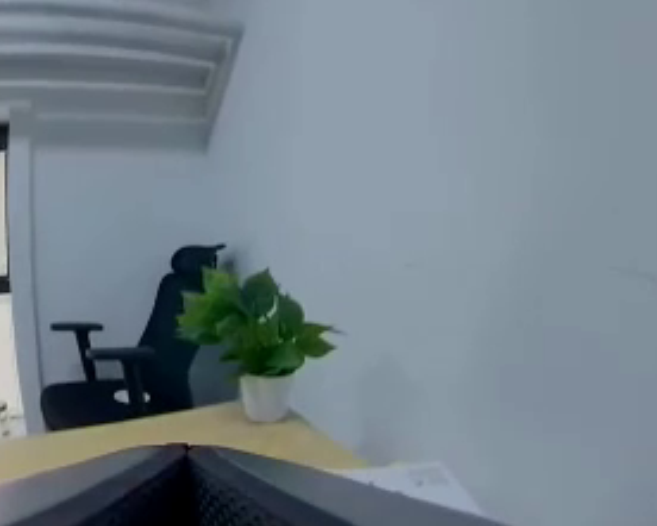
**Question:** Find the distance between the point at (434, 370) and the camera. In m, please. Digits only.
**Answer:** 0.829

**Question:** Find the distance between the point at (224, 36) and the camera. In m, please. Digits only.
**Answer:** 1.461

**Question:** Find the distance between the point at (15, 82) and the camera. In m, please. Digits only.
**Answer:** 1.182

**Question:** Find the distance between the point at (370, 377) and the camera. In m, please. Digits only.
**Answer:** 0.982

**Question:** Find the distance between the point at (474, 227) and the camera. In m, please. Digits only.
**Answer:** 0.753

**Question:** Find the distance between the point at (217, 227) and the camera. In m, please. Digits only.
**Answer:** 1.760

